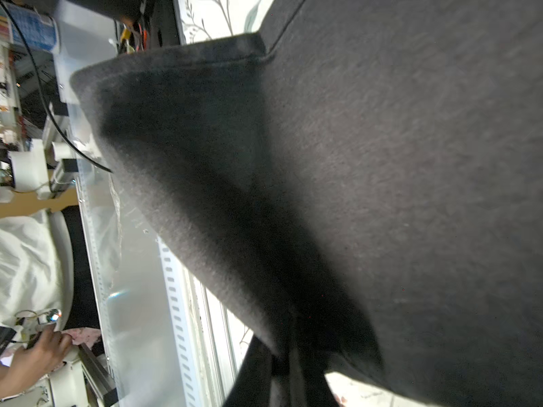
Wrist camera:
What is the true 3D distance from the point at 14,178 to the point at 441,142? ~89.7 centimeters
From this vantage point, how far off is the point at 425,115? ~6.1 centimeters
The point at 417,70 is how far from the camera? ~6.1 centimeters
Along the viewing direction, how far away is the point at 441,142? ~5.9 centimeters
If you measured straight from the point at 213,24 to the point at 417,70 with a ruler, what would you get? ~16.4 centimeters
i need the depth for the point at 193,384 ~27.3 centimeters
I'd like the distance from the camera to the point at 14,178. ~62.1 centimeters
